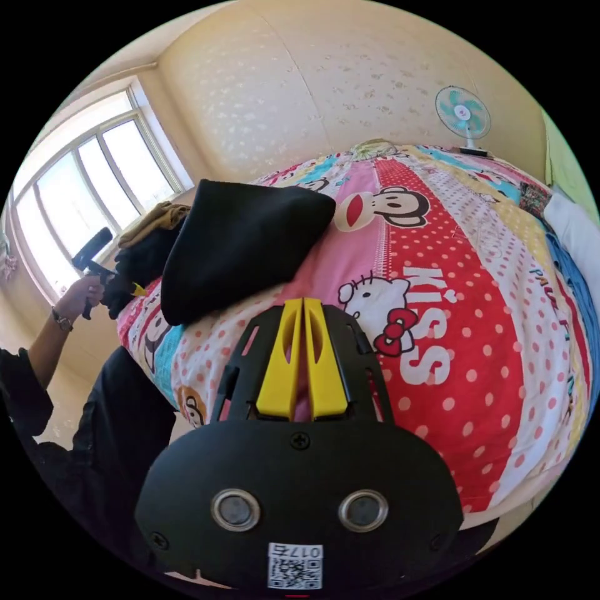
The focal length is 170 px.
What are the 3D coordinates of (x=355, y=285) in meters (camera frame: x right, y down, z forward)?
(0.051, -0.019, 0.154)

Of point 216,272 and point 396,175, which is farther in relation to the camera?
point 396,175

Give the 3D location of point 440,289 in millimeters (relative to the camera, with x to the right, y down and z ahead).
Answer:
(116, -14, 116)

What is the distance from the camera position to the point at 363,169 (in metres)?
0.52

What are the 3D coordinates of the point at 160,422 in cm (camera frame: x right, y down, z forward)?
(-33.7, 28.2, 28.7)

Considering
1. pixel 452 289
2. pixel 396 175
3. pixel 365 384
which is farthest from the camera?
pixel 396 175

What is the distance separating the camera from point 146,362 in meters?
0.22

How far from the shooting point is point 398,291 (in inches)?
5.14

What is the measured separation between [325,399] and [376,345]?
6.2 centimetres

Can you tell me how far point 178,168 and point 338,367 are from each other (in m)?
2.29

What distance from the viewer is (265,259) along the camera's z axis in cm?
18.8

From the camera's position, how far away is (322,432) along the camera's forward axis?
0.152ft

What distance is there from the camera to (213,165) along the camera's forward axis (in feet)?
4.69

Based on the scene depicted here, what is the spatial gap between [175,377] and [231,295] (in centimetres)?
12.1

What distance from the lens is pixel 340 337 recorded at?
8.9cm

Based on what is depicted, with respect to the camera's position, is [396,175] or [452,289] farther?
[396,175]

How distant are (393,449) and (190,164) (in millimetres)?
2312

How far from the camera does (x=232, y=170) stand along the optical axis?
1.44 metres

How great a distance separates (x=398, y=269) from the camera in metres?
0.15

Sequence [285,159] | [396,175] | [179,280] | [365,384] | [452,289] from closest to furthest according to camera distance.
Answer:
[365,384], [452,289], [179,280], [396,175], [285,159]

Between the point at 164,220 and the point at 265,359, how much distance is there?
2.059 feet

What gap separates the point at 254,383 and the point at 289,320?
4.5cm

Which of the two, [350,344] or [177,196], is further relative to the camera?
[177,196]
